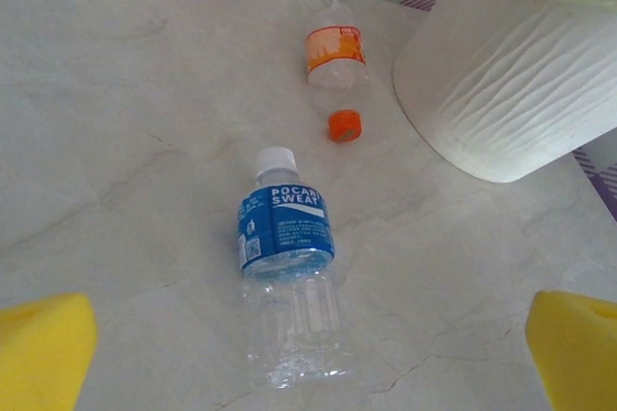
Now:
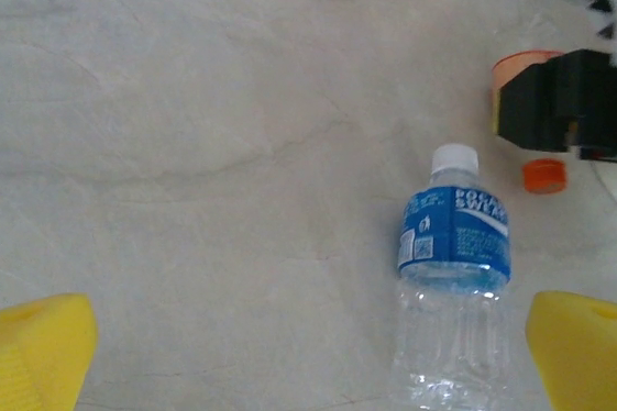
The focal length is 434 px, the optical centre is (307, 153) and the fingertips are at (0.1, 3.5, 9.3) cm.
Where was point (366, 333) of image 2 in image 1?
[227, 339]
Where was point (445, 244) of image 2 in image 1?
[269, 240]
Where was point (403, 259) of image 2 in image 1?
[241, 263]
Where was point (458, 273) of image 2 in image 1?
[285, 262]
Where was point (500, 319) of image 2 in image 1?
[327, 290]
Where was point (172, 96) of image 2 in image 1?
out of view
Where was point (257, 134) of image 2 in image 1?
[79, 185]
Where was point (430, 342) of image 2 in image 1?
[273, 329]
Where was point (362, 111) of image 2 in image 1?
[185, 136]
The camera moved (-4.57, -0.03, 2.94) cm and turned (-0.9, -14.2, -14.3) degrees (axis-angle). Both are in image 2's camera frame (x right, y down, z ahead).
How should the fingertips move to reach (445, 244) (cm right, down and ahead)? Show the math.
In image 1: (269, 240)
Lens distortion: small
Without the rotation = (269, 240) rotated by (0.9, 14.2, 14.3) degrees = (356, 235)
Disparity in x = 356 - 445 = -89 px
Pixels from centre = 356 - 307 = 49 px
Depth = (focal length * move right - pixels from centre * move ahead) / disparity = (434 * (-4.57) - 49 * 2.94) / (-89) = (-1983.38 - 144.06) / (-89) = -2127.44 / (-89) = 23.9 cm
Right of the camera ≈ 7.7 cm
Down from the camera ≈ 5.1 cm
Offset = (right, down, depth) - fingertips = (7.7, 5.1, 23.9) - (0.1, 3.5, 9.3) = (7.6, 1.6, 14.6) cm
Would closing now pinch that exact spot? no
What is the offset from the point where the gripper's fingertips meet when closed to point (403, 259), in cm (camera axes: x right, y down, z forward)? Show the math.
In image 1: (241, 263)
Lens distortion: small
Without the rotation = (241, 263) rotated by (0.9, 14.2, 14.3) degrees = (324, 248)
Disparity in x = 324 - 403 = -79 px
Pixels from centre = 324 - 307 = 17 px
Depth = (focal length * move right - pixels from centre * move ahead) / disparity = (434 * (-4.57) - 17 * 2.94) / (-79) = (-1983.38 - 49.98) / (-79) = -2033.36 / (-79) = 25.7 cm
Right of the camera = (x - centre x) * depth / focal length = (403 - 307) * 25.7 / 434 = 5.7 cm
Down from the camera = (y - centre y) * depth / focal length = (259 - 153) * 25.7 / 434 = 6.3 cm
Offset = (right, down, depth) - fingertips = (5.7, 6.3, 25.7) - (0.1, 3.5, 9.3) = (5.6, 2.8, 16.4) cm
Would closing now pinch that exact spot? no
